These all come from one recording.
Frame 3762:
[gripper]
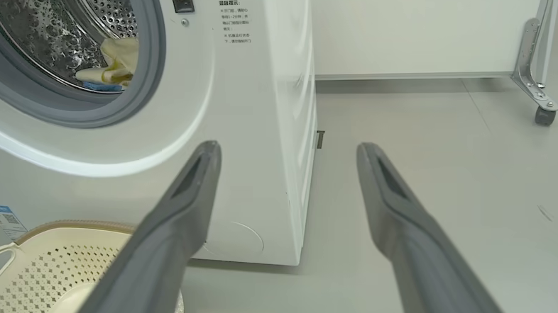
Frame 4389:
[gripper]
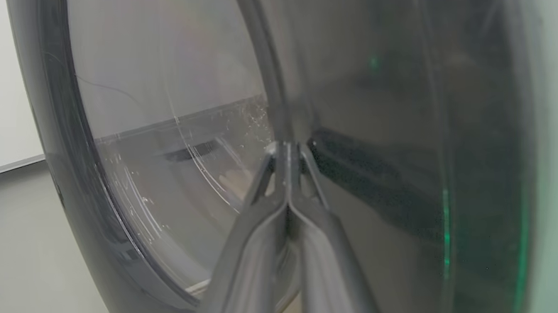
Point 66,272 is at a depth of 68.3 cm.
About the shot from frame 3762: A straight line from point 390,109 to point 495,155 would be 28.1 cm long.
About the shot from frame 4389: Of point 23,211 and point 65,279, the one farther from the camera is point 23,211.
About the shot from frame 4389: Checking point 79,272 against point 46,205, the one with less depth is point 79,272.
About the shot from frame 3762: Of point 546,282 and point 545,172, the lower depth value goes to point 546,282.
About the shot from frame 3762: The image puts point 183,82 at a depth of 39.4 cm.
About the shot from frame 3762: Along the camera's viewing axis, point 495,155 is 77.7 cm out.
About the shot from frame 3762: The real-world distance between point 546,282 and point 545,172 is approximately 27.3 cm.
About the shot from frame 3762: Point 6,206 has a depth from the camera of 57.6 cm.
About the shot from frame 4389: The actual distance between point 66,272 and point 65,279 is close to 1.5 cm.
